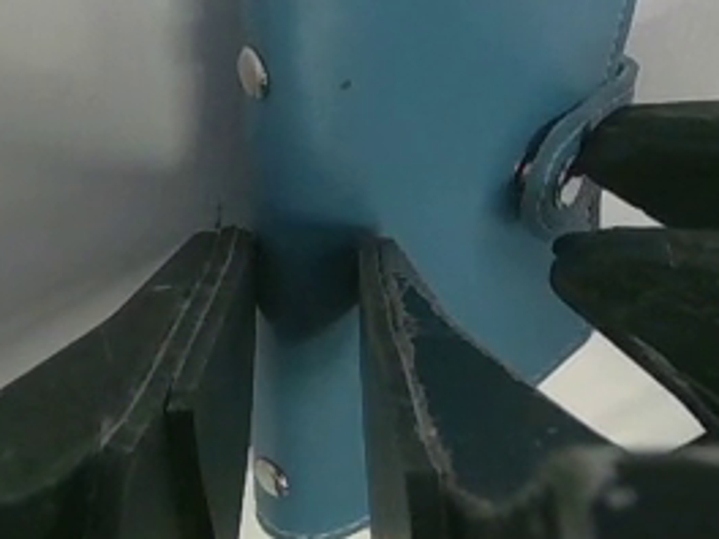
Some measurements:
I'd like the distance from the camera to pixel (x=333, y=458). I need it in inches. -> 7.1 inches
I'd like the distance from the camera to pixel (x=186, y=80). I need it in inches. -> 5.8 inches
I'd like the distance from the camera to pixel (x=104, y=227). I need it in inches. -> 5.9 inches
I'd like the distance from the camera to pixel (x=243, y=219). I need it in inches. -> 6.6 inches
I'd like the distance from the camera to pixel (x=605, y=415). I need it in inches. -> 11.7 inches
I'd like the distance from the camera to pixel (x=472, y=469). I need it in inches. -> 2.8 inches
